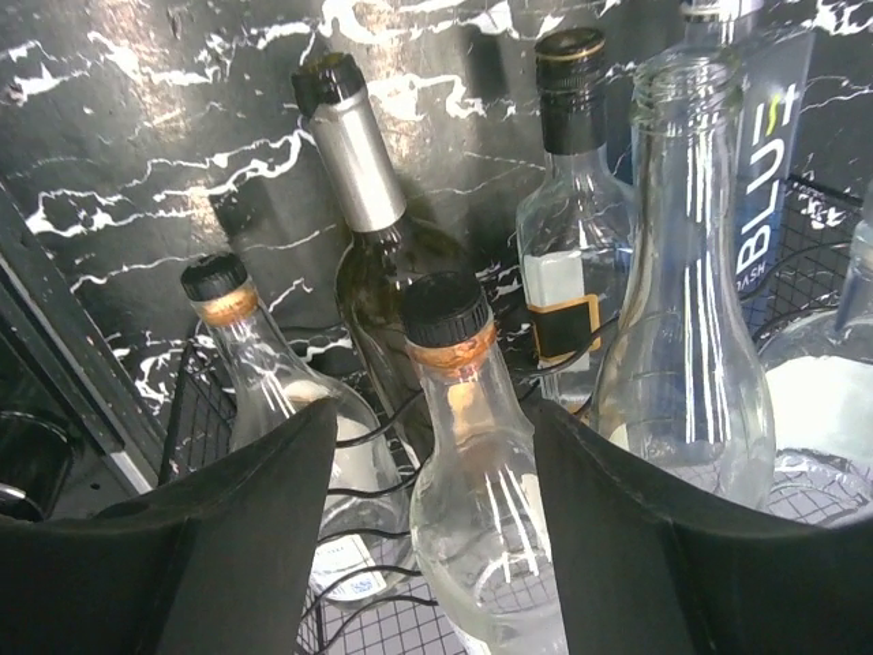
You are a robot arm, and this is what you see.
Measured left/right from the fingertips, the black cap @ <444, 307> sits 0.3 cm to the right.
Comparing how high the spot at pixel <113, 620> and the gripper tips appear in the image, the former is lower.
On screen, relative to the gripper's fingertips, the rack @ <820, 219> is higher.
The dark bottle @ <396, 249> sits 25.5 cm from the camera.
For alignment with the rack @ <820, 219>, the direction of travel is right.
